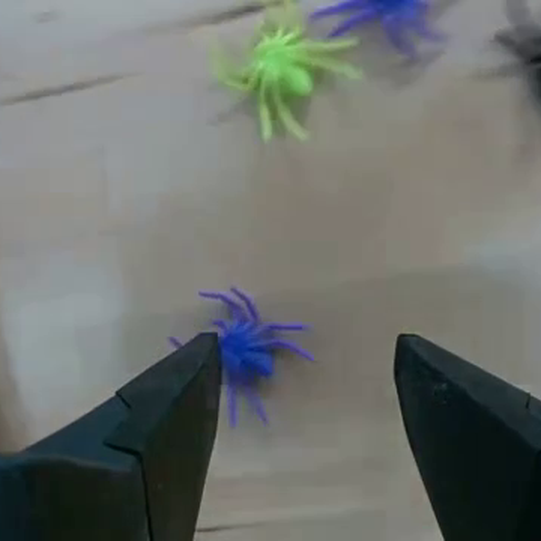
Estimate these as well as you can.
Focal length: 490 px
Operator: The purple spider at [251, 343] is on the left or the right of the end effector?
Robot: left
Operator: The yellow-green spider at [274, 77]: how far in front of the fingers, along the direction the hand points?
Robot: 26 mm
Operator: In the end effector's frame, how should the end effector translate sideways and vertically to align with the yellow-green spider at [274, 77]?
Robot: left: 9 mm; up: 60 mm
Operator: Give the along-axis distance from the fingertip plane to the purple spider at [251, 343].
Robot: 13 mm
